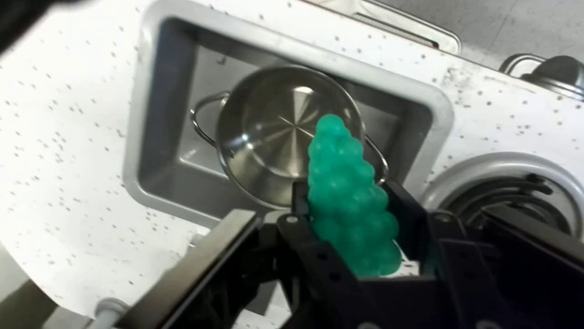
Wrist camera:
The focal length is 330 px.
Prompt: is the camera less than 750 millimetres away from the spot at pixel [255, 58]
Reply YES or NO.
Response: YES.

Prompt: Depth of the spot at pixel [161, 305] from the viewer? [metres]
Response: ~0.084 metres.

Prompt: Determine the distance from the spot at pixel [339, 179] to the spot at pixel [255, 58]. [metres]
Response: ~0.201 metres.

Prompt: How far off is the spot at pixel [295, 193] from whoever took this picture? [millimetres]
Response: ~152 millimetres.

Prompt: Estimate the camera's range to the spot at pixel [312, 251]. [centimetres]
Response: ~9.8 centimetres.

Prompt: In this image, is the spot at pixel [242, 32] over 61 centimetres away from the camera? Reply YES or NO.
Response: NO.

